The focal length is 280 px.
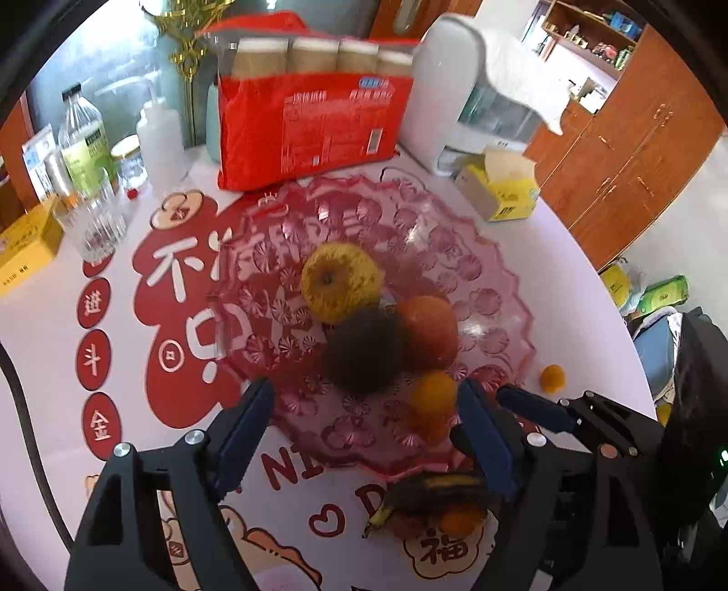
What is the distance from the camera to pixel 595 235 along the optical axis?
1276mm

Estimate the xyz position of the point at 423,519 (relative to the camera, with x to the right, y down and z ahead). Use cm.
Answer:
(4.9, 16.6, 17.1)

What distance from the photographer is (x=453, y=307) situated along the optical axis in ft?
0.916

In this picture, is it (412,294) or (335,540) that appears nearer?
(335,540)

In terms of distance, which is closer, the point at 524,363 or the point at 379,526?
the point at 379,526

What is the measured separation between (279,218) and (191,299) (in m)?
0.116

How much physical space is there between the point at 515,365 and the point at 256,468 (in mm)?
231

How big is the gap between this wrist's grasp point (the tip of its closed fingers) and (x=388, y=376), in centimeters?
7.7

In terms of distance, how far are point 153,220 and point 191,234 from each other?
7.1cm

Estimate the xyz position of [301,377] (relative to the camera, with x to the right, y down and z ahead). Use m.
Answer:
(-0.045, 0.051, 0.200)

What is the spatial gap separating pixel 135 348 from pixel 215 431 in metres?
0.204

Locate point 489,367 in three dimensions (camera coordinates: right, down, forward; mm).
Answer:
(113, 52, 227)

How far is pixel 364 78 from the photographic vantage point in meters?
0.261

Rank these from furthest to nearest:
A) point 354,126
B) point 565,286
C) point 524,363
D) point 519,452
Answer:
point 565,286, point 354,126, point 524,363, point 519,452

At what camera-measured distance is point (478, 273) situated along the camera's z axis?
0.276m

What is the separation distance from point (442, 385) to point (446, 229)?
0.176m

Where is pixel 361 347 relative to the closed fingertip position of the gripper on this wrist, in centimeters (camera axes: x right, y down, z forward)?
(0.0, -0.8, 6.1)

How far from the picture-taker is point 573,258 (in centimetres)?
45.6

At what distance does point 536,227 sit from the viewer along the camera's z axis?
0.461 m

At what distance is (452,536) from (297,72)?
18.44 inches

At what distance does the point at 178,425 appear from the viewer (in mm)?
180

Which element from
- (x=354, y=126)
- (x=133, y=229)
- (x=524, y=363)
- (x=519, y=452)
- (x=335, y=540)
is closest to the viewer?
(x=519, y=452)

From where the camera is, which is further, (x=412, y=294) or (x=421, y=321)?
(x=412, y=294)

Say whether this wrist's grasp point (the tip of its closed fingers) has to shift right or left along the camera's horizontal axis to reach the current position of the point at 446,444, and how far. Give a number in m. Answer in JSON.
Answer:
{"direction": "right", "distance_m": 0.058}

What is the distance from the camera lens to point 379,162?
0.420 m

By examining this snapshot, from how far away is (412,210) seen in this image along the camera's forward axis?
291 millimetres

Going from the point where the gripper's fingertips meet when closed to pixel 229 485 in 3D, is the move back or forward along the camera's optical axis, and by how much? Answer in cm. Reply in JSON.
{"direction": "back", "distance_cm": 6.5}
